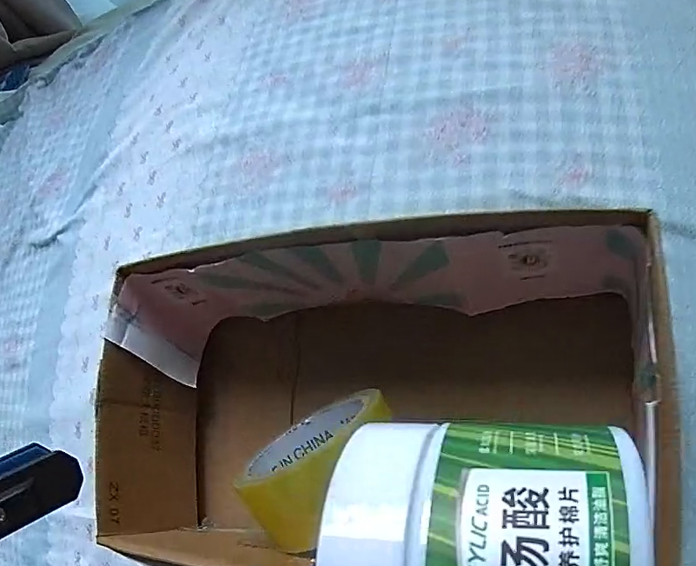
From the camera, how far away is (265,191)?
419 millimetres

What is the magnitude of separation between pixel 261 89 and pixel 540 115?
9.94 inches

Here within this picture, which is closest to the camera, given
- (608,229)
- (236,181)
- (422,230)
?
(608,229)

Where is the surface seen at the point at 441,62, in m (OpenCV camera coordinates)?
(0.063, -0.177, 0.393)

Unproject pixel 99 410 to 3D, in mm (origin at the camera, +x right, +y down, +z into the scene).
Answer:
(-155, 66, 295)

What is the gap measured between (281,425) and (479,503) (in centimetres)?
27.8

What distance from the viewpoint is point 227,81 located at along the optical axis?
1.634ft

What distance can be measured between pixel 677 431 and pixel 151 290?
12.15 inches

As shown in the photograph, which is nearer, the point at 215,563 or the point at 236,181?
the point at 215,563

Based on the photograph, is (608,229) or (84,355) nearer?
(608,229)

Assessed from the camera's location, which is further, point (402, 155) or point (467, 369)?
point (402, 155)

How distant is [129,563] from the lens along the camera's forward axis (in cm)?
36.7

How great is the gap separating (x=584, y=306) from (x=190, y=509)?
28.6 cm

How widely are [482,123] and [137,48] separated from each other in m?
0.50

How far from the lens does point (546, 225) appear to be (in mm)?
224

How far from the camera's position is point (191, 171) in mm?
470

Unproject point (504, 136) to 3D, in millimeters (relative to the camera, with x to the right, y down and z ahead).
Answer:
(100, -103, 347)

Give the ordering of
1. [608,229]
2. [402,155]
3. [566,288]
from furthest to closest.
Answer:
[402,155] → [566,288] → [608,229]

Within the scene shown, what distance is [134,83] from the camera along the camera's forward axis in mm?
585

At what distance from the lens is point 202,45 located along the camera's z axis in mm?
547

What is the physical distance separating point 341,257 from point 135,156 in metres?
0.35

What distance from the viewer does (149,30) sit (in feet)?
2.04

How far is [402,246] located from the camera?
0.843 ft
